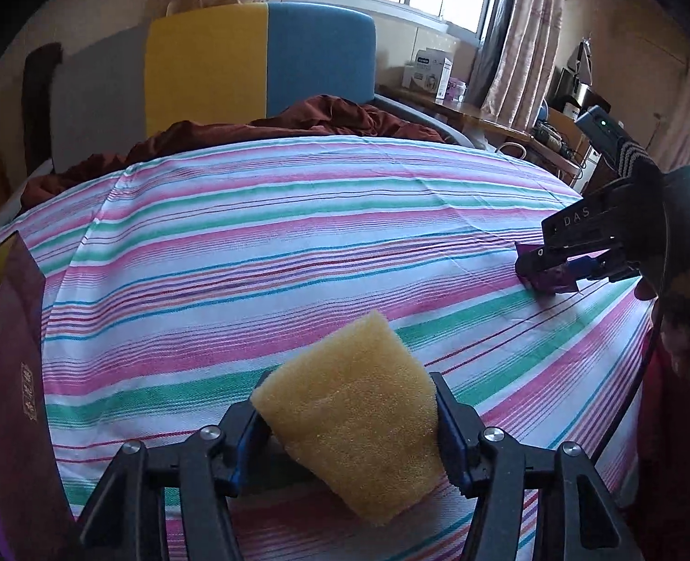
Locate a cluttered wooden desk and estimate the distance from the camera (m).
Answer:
(485, 118), 0.876 m

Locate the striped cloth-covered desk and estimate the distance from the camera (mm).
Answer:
(259, 237), 197 mm

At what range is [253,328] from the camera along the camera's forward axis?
14.3 centimetres

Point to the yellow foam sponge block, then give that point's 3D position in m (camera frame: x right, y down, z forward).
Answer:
(352, 423), at (0.002, 0.045, 0.081)

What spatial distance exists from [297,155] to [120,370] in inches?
11.60

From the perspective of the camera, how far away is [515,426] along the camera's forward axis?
0.380 feet

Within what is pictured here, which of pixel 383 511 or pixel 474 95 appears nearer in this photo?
pixel 383 511

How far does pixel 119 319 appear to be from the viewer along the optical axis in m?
0.13

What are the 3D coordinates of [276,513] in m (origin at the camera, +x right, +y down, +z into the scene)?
(-0.027, 0.088, 0.079)

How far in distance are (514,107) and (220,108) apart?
1.46 metres

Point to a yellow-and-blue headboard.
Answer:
[259,63]

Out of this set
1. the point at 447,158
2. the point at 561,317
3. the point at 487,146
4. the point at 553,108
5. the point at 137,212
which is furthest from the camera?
the point at 553,108

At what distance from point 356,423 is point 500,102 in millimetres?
1721

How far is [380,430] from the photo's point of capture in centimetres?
8.2

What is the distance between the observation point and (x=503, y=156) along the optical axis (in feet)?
1.72

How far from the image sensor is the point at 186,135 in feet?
1.05

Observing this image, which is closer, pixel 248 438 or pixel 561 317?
pixel 248 438

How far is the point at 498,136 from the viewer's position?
0.92m

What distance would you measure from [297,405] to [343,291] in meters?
0.10

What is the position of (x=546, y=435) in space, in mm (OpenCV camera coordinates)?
(113, 84, 110)

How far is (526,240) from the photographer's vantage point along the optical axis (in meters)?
0.26
